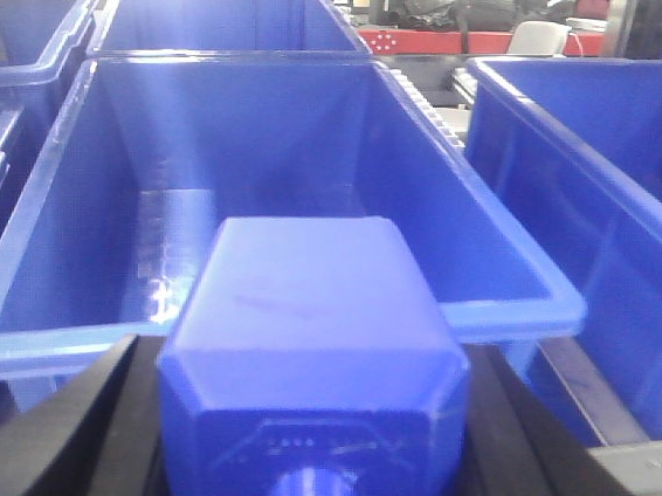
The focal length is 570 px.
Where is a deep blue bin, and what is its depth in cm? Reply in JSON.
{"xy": [133, 28], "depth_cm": 99.3}
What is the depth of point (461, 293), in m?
0.472
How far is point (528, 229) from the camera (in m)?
0.620
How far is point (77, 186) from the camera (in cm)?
51.7
